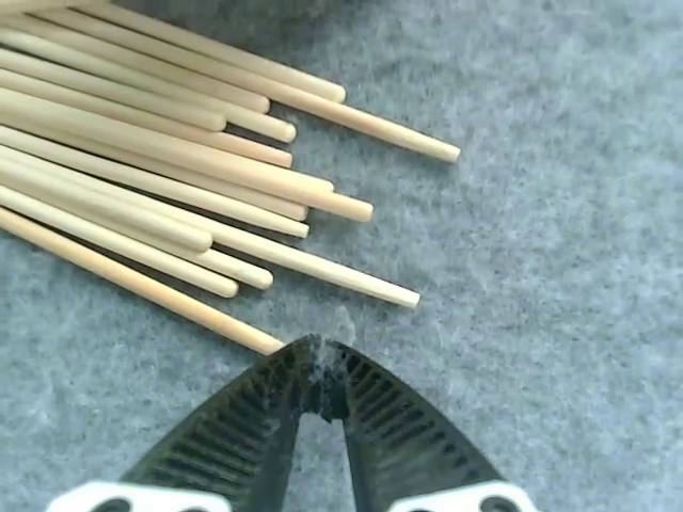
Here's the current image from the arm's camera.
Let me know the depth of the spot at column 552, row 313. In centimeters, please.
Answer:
13.6
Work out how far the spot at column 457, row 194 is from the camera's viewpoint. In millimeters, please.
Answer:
143
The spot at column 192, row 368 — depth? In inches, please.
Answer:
5.5
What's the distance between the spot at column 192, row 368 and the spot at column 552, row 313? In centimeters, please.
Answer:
10.4
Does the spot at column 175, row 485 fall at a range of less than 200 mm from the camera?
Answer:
yes
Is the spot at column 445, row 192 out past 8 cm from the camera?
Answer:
yes
